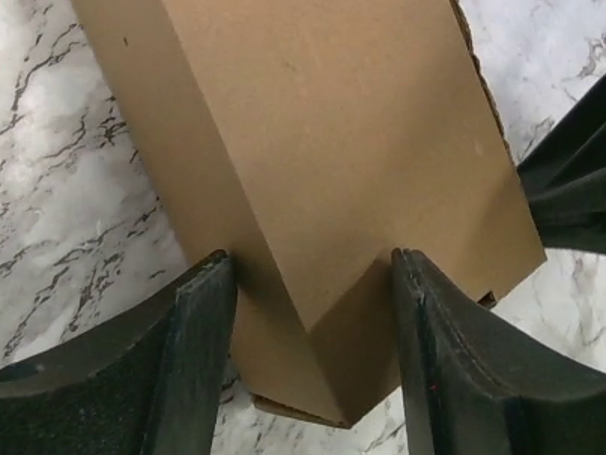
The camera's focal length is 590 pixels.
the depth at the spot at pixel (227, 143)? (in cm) 12.9
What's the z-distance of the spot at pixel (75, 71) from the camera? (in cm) 16.4
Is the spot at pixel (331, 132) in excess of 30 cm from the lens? No
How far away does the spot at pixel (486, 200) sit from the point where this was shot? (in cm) 17.0
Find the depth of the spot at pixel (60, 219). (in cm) 15.8
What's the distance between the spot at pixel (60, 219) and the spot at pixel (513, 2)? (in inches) 9.2
